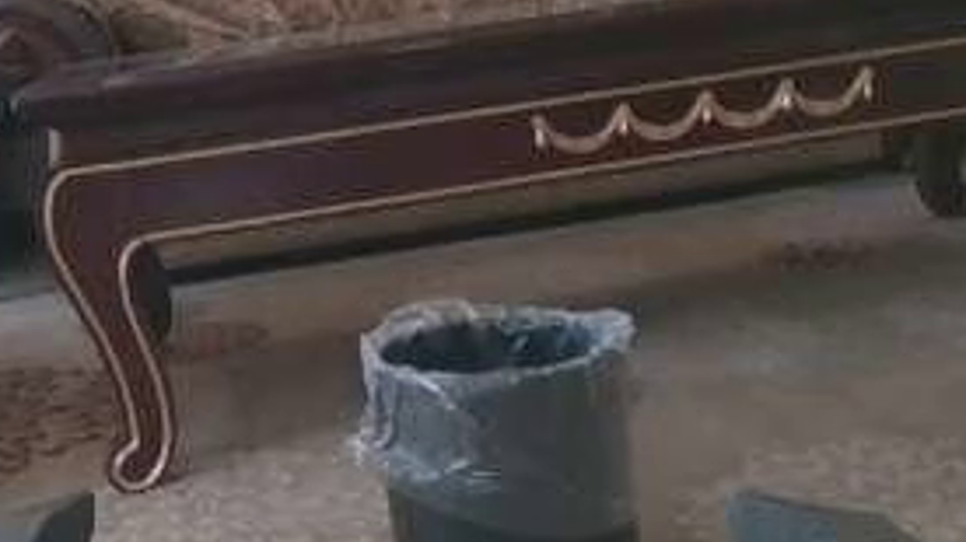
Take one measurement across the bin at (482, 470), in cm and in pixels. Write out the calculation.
Actual size ≈ 21.2 cm
Edges: (378, 477), (633, 461)
Size in the image = √((633 − 378)² + (477 − 461)²) = 256 px
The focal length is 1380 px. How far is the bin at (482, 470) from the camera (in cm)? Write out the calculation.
Depth = focal length × actual size ÷ size in the image = 1380 × 21.2 ÷ 256 = 114.3 cm
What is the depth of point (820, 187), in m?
3.068
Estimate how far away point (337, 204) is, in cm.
168.0
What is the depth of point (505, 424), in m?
1.093
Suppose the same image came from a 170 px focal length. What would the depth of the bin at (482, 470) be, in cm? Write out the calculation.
Depth = focal length × actual size ÷ size in the image = 170 × 21.2 ÷ 256 = 14.1 cm
